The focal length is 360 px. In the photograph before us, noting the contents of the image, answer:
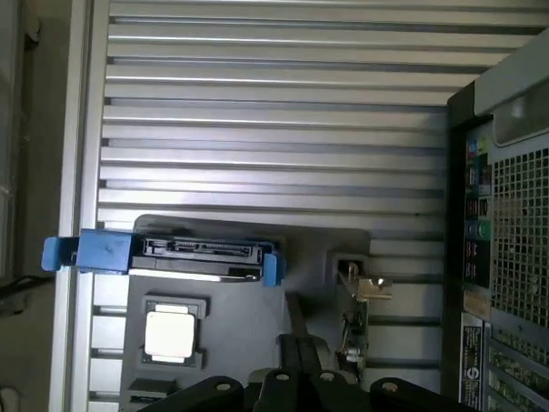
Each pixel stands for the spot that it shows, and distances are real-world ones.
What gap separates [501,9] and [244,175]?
0.964ft

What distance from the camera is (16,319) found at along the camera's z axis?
1.145 metres

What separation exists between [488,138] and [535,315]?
0.137 meters

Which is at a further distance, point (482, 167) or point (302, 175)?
point (302, 175)

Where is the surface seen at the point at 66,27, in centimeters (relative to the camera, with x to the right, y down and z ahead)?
(-72.0, -61.8, 122.2)

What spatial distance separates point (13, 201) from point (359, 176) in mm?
1165

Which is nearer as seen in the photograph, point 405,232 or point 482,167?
point 482,167

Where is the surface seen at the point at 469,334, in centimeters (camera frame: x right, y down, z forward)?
(17.0, 11.2, 31.1)

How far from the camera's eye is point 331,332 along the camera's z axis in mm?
322

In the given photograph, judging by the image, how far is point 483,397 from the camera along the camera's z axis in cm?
30.6

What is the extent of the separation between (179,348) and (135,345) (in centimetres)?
4.6

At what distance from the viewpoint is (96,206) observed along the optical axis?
338 millimetres

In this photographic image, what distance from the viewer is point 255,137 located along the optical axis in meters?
0.340

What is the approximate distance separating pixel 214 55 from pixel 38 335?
1.213 m

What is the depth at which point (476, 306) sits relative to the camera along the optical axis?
0.949ft

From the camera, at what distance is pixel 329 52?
1.128ft

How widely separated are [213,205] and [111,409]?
0.212 metres

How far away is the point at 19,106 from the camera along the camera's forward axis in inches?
43.96

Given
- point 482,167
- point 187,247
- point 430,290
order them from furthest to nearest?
point 430,290, point 482,167, point 187,247

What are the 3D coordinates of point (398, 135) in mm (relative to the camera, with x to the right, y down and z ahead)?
(117, -66, 340)

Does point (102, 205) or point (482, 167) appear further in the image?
point (102, 205)

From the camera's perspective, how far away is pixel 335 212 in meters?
0.336

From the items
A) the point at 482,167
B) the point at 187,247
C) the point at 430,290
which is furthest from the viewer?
the point at 430,290
